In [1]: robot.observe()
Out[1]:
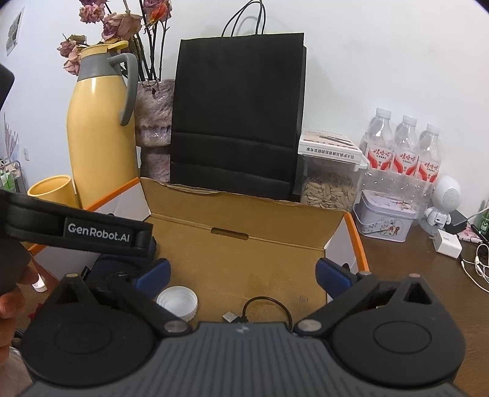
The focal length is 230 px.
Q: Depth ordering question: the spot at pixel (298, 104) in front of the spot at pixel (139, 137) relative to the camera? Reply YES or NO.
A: YES
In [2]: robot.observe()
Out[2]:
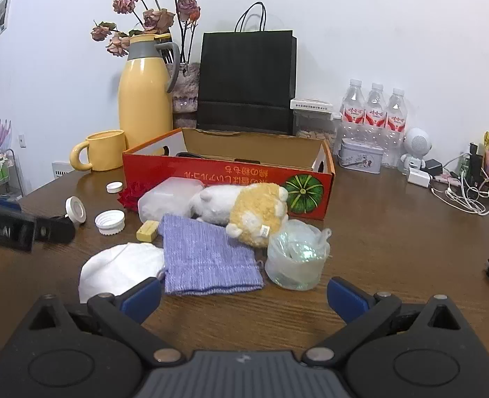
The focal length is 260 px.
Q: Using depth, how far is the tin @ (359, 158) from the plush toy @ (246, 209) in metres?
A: 0.438
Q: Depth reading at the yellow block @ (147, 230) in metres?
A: 0.295
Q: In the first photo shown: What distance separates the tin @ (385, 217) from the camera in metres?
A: 0.341
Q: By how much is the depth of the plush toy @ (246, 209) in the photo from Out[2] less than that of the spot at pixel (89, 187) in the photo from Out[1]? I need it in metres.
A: 0.081
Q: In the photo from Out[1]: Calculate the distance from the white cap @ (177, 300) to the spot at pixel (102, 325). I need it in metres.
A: 0.170
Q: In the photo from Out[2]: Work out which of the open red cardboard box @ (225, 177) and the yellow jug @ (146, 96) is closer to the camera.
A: open red cardboard box
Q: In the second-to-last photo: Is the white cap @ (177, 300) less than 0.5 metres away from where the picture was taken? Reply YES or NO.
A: YES
